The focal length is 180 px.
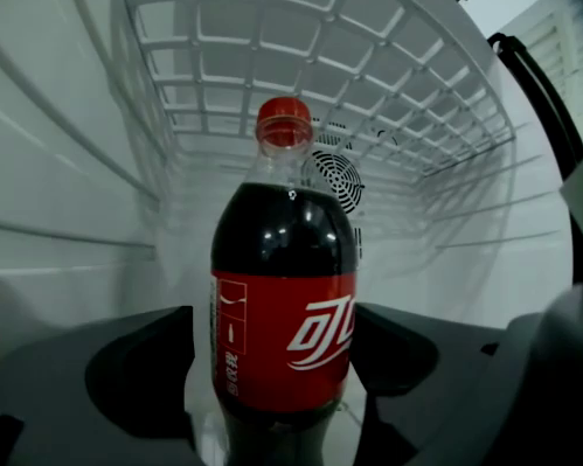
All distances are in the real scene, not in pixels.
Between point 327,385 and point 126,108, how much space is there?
0.169 meters

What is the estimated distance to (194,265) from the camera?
14.9 cm

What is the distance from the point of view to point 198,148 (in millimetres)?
161

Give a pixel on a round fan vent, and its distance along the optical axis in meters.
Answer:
[332, 178], 0.193 meters

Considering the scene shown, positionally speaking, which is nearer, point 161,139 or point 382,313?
point 382,313

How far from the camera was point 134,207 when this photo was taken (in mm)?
89

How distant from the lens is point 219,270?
0.208ft

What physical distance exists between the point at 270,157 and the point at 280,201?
1.14 inches

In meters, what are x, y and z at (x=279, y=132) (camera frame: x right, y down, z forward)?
(-0.005, -0.046, 0.074)

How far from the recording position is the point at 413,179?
25.6 centimetres

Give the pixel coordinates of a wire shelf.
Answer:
(311,58)

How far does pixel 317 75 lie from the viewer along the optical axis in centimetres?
17.3

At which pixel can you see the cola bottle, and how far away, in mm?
(282,245), 56 mm

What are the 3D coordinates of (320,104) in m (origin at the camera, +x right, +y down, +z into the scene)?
(0.025, -0.102, 0.120)

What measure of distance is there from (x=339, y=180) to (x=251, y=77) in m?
0.138

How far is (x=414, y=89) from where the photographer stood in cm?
17.9

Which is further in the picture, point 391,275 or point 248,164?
point 391,275

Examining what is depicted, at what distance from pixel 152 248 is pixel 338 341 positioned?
146 millimetres

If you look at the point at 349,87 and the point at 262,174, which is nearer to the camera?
the point at 262,174

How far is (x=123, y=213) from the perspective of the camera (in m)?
0.077
